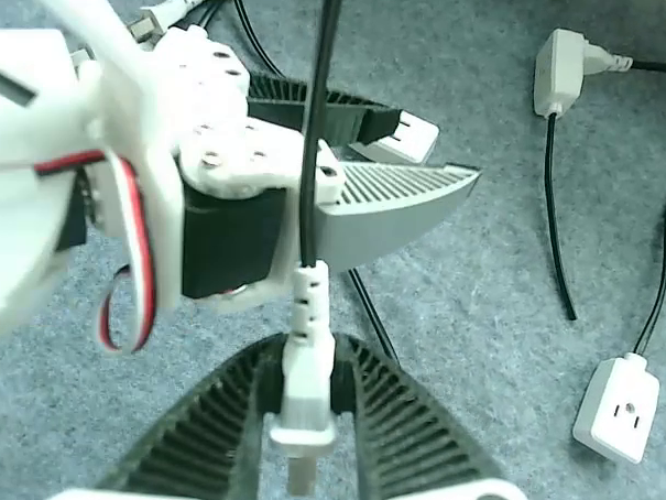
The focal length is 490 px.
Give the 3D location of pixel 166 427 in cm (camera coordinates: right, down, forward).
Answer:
(-3.0, 3.2, 9.0)

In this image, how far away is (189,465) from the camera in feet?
0.275

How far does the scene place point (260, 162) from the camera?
0.358 feet

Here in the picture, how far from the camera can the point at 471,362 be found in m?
0.269

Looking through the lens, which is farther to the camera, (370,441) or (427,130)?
(427,130)

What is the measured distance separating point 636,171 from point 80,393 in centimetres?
35.3

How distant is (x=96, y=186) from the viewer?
0.106 metres

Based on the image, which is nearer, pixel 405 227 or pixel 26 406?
pixel 405 227

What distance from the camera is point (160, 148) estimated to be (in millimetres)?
99

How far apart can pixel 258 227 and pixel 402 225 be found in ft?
0.131

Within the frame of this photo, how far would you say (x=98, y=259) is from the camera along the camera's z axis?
0.262 metres

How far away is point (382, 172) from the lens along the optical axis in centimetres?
13.8

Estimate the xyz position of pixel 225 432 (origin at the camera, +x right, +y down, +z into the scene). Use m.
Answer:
(-0.020, 0.034, 0.092)

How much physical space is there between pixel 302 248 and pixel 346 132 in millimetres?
71

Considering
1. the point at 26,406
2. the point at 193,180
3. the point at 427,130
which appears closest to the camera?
the point at 193,180

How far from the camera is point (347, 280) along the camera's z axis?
0.905 feet

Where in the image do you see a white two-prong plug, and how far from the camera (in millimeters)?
[302, 413], 110 millimeters

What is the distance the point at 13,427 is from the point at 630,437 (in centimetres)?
30.1
